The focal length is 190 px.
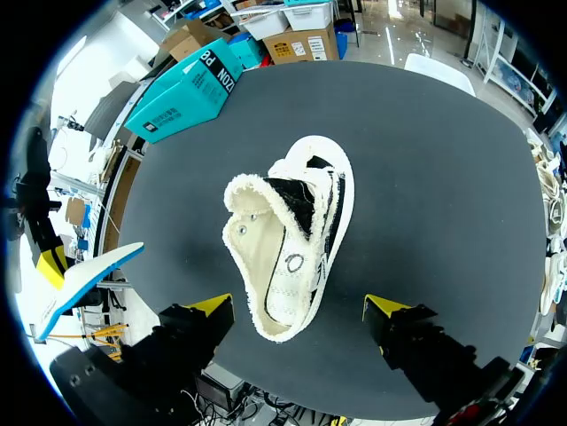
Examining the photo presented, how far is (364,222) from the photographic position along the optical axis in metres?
0.233

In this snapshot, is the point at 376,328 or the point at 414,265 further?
the point at 414,265

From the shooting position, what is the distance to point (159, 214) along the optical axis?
360 mm

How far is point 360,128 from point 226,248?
0.293 meters

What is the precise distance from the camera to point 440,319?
17.3 cm

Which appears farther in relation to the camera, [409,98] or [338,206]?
[409,98]

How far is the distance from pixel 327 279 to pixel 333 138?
214 millimetres

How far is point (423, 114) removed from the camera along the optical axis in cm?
23.6

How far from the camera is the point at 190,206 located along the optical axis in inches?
12.88

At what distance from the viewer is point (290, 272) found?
0.722 feet

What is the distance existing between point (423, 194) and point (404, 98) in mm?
206

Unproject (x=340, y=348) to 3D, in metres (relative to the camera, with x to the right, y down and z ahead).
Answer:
(0.061, 0.164, 0.206)

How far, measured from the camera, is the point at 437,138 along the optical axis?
0.726ft

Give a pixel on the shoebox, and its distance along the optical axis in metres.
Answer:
[186,90], 0.265 metres

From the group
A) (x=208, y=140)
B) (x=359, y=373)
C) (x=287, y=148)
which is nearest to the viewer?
(x=359, y=373)

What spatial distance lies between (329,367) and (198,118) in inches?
22.67

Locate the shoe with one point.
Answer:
(291,239)

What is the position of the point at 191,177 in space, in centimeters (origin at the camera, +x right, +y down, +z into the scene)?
(-22.2, -10.4, 34.6)

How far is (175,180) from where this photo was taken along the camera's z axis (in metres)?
0.363
